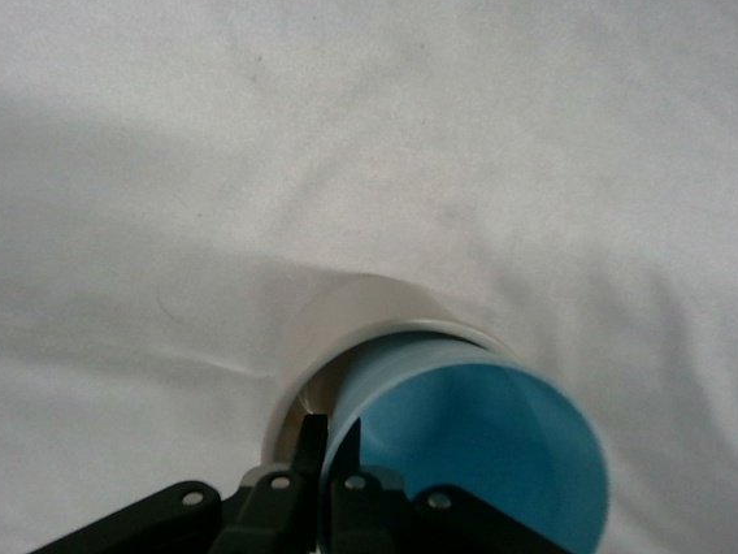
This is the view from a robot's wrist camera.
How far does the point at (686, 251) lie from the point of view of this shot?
24.4 cm
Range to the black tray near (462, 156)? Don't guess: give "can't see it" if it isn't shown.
can't see it
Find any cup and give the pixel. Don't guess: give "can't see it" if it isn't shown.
(489, 459)
